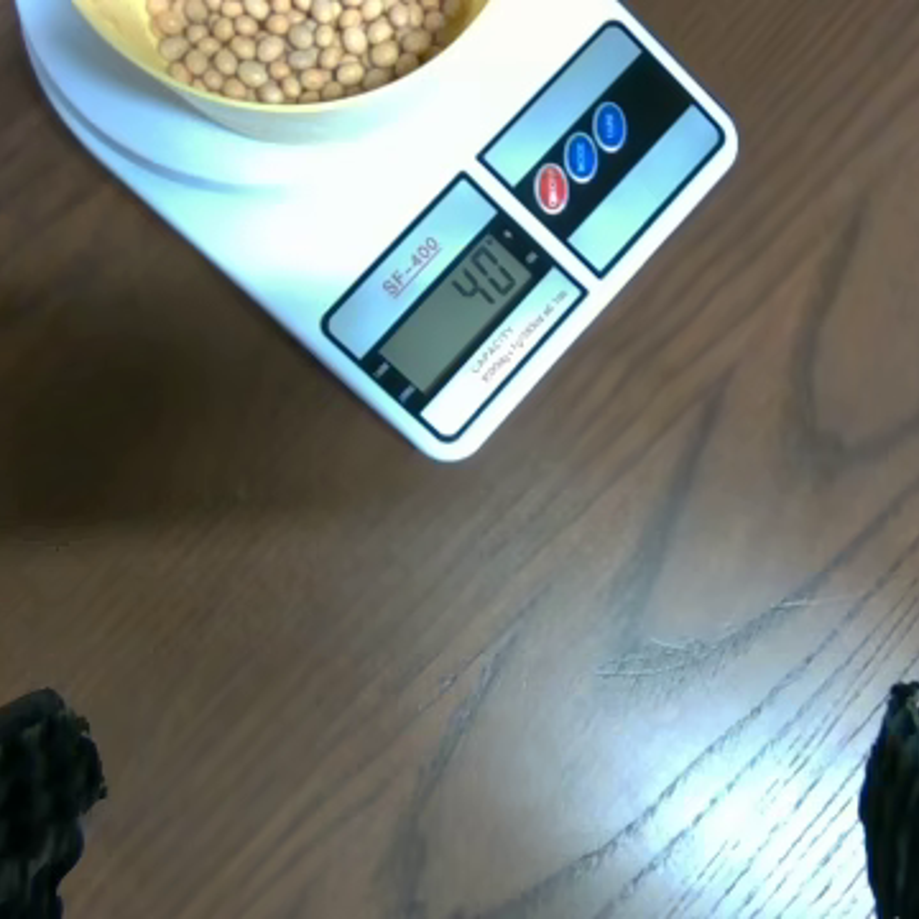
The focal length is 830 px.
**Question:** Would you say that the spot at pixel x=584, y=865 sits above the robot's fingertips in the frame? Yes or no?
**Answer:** No.

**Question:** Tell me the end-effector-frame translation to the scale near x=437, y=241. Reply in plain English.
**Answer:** 15 millimeters left, 19 millimeters up and 193 millimeters forward in the hand's frame.

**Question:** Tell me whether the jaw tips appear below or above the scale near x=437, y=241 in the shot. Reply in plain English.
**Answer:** In the shot, the jaw tips are below the scale near x=437, y=241.

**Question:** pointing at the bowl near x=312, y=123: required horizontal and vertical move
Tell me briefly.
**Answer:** 46 millimeters left and 56 millimeters up should do it.

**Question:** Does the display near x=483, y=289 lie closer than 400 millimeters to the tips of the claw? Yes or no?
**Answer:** Yes

